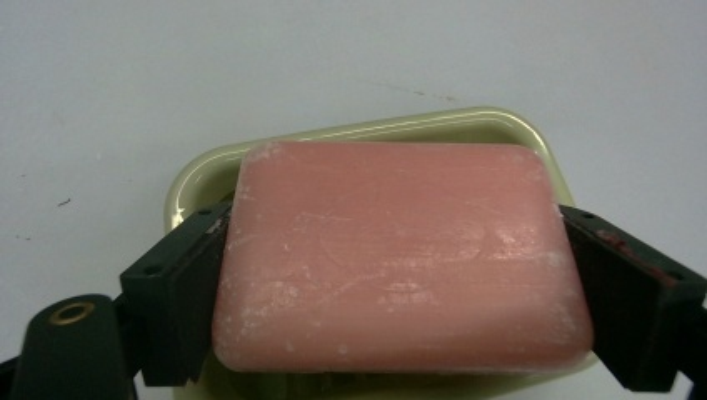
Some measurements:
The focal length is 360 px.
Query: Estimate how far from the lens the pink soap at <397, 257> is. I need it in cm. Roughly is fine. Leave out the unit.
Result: 7
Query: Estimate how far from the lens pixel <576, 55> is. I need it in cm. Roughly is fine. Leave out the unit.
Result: 18
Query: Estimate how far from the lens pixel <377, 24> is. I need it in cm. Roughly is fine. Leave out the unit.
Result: 18
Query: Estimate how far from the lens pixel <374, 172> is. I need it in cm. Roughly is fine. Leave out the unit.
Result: 8
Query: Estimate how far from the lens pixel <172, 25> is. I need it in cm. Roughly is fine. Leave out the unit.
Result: 17
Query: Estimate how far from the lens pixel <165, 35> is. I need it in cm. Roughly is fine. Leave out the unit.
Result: 16
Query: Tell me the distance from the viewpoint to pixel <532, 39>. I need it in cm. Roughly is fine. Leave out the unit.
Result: 18
